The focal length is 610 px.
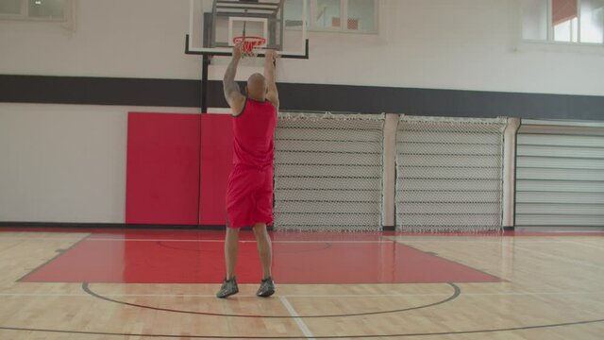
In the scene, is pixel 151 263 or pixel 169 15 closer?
pixel 151 263

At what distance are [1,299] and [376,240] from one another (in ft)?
23.8

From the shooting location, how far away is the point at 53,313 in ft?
15.6

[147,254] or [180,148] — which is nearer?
[147,254]

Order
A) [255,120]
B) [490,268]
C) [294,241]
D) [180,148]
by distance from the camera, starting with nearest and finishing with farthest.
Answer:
[255,120], [490,268], [294,241], [180,148]

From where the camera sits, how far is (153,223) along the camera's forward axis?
41.9 feet

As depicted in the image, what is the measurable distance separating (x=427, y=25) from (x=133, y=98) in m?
6.71

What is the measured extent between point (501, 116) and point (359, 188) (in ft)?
12.1

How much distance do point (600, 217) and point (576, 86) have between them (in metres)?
3.15

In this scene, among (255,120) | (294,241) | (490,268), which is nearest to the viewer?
(255,120)

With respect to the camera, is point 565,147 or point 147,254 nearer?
point 147,254

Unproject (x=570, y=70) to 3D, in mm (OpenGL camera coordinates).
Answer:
(6249, 2317, -14133)

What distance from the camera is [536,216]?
14.1 meters

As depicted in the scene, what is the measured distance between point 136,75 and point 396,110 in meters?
5.69

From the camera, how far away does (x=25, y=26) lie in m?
12.6

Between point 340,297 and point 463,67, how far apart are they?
9544 millimetres

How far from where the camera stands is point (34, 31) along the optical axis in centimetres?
1262

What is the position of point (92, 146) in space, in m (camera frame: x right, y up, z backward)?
(-4.42, 0.49, -12.77)

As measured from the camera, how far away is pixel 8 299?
205 inches

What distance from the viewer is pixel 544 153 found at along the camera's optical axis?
46.2 feet

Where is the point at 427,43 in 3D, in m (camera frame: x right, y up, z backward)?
(2.83, 2.85, -13.72)

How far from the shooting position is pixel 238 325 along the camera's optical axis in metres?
4.44

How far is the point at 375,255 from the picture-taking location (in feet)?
29.5
